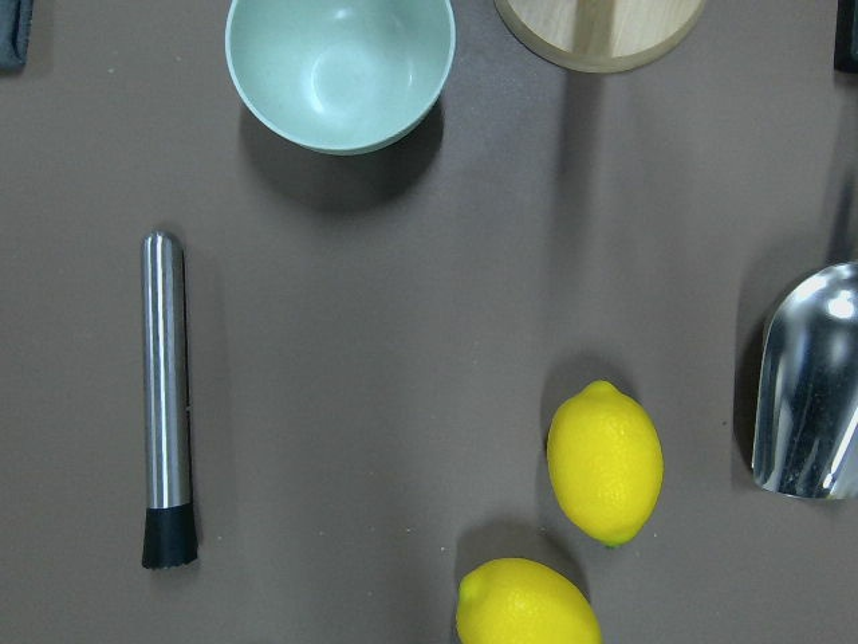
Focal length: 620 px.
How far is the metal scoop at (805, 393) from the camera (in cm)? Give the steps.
Physical size ~ 13.4 cm
Edges: (805, 279), (805, 497)
Size in the image = 497 - 279 = 218 px
Distance from the camera = focal length * physical size / size in the image = 620 * 13.4 / 218 = 38.1 cm
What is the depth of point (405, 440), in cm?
39.8
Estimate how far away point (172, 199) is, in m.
0.413
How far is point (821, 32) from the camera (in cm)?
41.3
